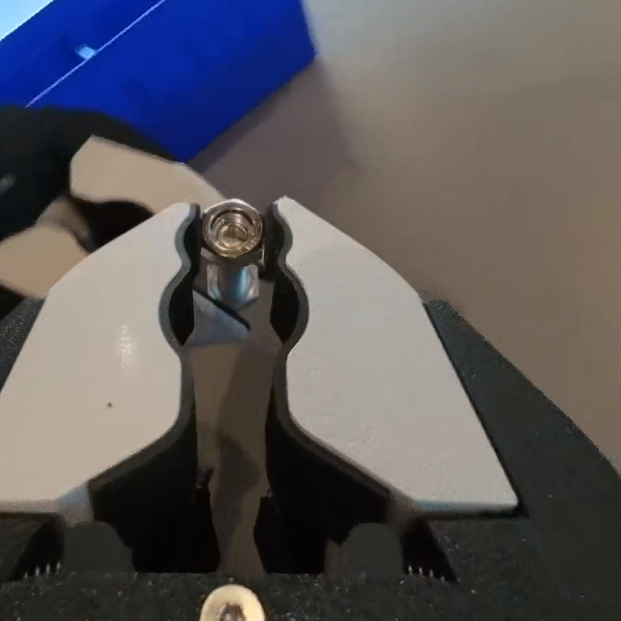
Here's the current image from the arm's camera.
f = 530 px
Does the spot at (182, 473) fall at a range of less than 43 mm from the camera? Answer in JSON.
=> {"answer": false}
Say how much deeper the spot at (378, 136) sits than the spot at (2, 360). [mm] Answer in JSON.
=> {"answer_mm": 235}
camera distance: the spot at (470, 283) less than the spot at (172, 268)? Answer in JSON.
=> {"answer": false}
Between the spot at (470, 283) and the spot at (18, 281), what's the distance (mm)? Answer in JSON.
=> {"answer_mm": 176}
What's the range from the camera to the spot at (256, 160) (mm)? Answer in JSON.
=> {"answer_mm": 342}
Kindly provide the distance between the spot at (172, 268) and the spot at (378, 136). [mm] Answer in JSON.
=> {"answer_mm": 242}
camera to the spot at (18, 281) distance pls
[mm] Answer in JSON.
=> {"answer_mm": 167}
